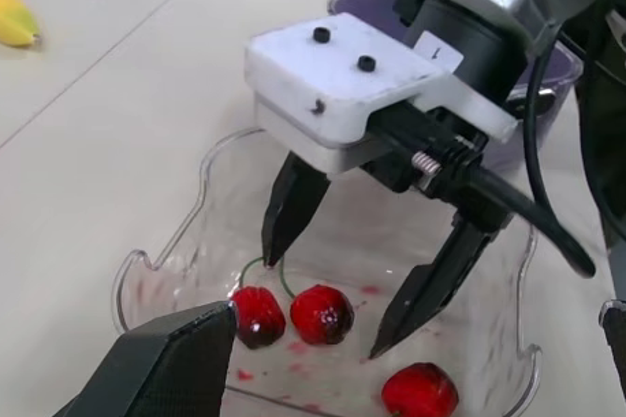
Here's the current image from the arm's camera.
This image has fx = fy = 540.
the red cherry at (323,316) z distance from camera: 26.3 cm
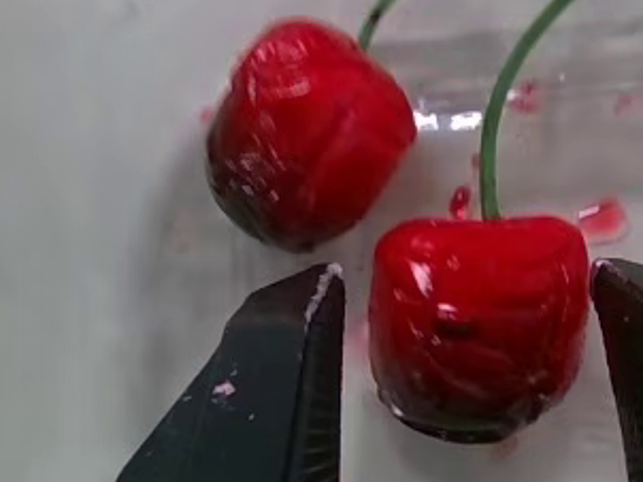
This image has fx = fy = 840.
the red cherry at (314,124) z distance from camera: 10.9 cm
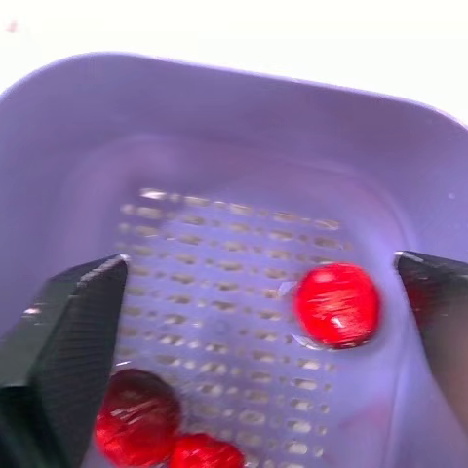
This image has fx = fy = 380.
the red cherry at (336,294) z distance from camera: 14.1 cm
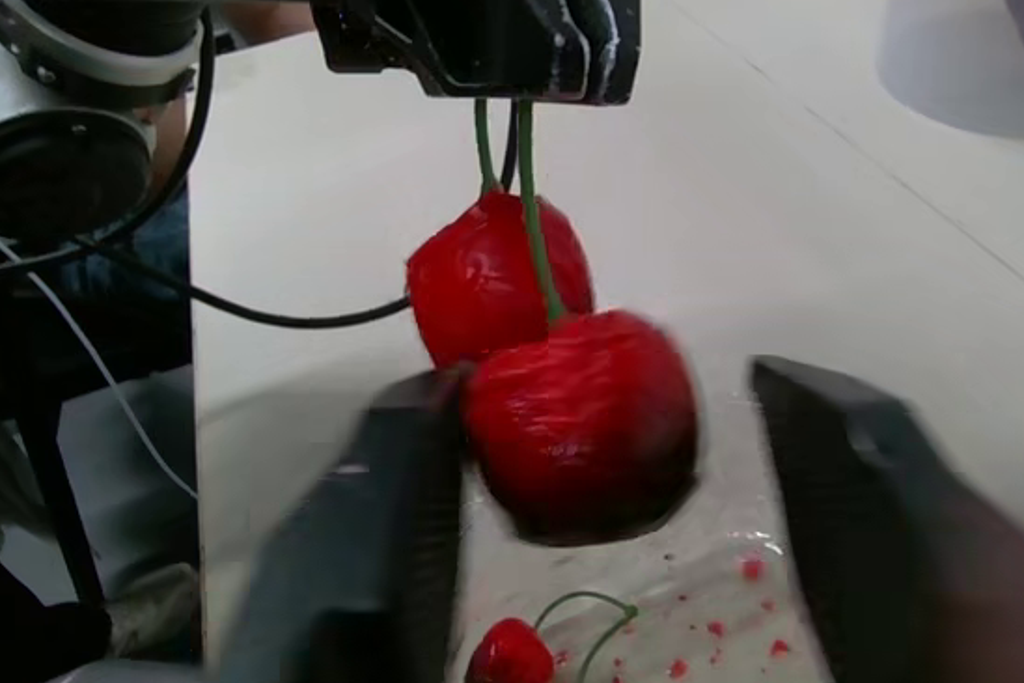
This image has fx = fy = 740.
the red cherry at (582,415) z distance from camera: 7.9 cm
